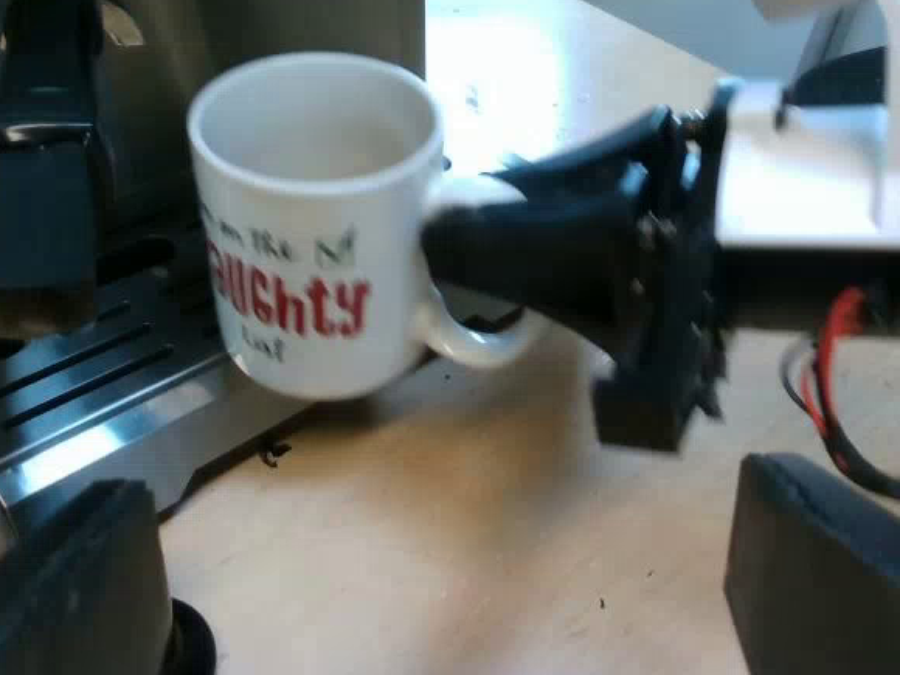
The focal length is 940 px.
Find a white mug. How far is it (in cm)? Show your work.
Pixel: (315, 146)
Edge pixels: (332, 53), (392, 377)
Size in the image = √((392 − 332)² + (377 − 53)²) = 330 px
Physical size ≈ 11.3 cm
Depth = focal length × physical size ÷ size in the image = 940 × 11.3 ÷ 330 = 32.2 cm
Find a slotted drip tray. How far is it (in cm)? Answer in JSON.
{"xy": [16, 396], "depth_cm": 33.1}
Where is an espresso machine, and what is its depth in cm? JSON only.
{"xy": [70, 365], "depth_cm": 34.6}
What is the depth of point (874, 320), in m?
0.231
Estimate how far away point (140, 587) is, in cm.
11.0
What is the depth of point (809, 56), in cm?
122.2
